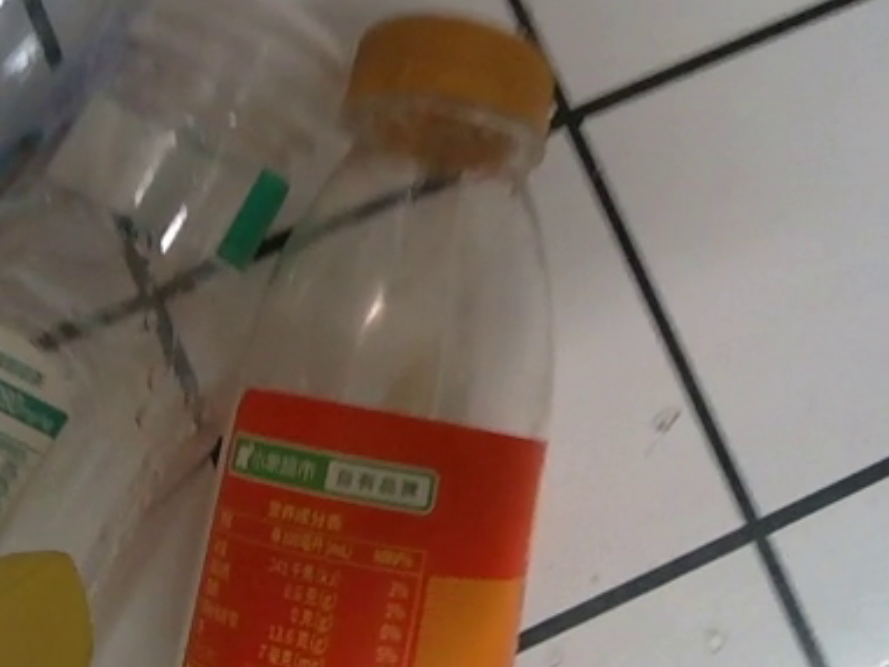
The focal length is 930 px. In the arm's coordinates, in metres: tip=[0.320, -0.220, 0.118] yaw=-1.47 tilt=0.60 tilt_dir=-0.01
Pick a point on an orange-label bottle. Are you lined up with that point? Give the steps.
Orange-label bottle: at (355, 619)
Spot straight below the gripper: (470, 526)
Gap right in the image ≈ -0.017 m
Gap up in the image ≈ -0.012 m
Image right, in the arm's axes = (cos(yaw), sin(yaw)) = (cos(-1.47), sin(-1.47)) = (0.101, -0.995)
Image up, in the arm's axes = (-sin(yaw), cos(yaw)) = (0.995, 0.101)
Move = gap right × image right + gap up × image up = -0.017 × (0.101, -0.995) + (-0.012) × (0.995, 0.101) = (-0.014, 0.016) m
Target = tip + move = (0.320, -0.220) + (-0.014, 0.016) = (0.306, -0.204) m
Distance to move = √((-0.014)² + 0.016²) = 0.021 m
Lined up (within 0.02 m)? 0.021 ≥ 0.02, so no
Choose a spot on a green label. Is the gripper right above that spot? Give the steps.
Green label: at (292, 467)
Spot straight below the gripper: (470, 526)
Gap right in the image ≈ -0.027 m
Gap up in the image ≈ 0.010 m
Image right, in the arm's axes = (cos(yaw), sin(yaw)) = (cos(-1.47), sin(-1.47)) = (0.101, -0.995)
Image up, in the arm's axes = (-sin(yaw), cos(yaw)) = (0.995, 0.101)
Move = gap right × image right + gap up × image up = -0.027 × (0.101, -0.995) + 0.010 × (0.995, 0.101) = (0.007, 0.028) m
Target = tip + move = (0.320, -0.220) + (0.007, 0.028) = (0.327, -0.192) m
Distance to move = √(0.007² + 0.028²) = 0.029 m
Lined up (within 0.02 m)? 0.029 ≥ 0.02, so no
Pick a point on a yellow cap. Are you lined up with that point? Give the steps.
Yellow cap: at (470, 61)
Spot straight below the gripper: (470, 526)
Gap right in the image ≈ 0.001 m
Gap up in the image ≈ 0.081 m
Image right, in the arm's axes = (cos(yaw), sin(yaw)) = (cos(-1.47), sin(-1.47)) = (0.101, -0.995)
Image up, in the arm's axes = (-sin(yaw), cos(yaw)) = (0.995, 0.101)
Move = gap right × image right + gap up × image up = 0.001 × (0.101, -0.995) + 0.081 × (0.995, 0.101) = (0.081, 0.007) m
Target = tip + move = (0.320, -0.220) + (0.081, 0.007) = (0.401, -0.213) m
Distance to move = √(0.081² + 0.007²) = 0.081 m
Lined up (within 0.02 m)? 0.081 ≥ 0.02, so no
